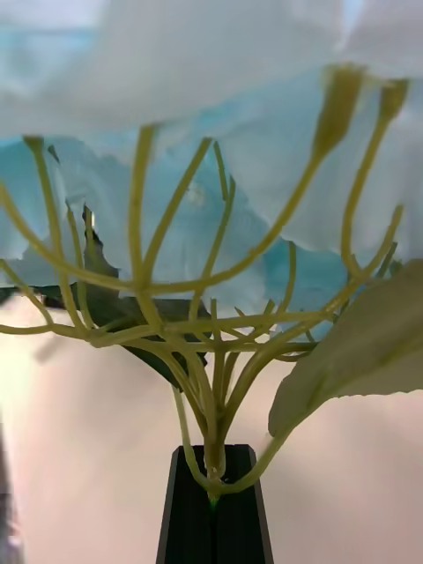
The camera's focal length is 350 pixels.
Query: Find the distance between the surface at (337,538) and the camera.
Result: About 18.5 centimeters.
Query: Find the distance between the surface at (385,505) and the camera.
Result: About 17.8 centimeters.
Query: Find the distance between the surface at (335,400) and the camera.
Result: About 21.1 centimeters.
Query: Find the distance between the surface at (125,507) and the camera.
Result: About 27.3 centimeters.
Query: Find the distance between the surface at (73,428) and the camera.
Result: About 34.3 centimeters.
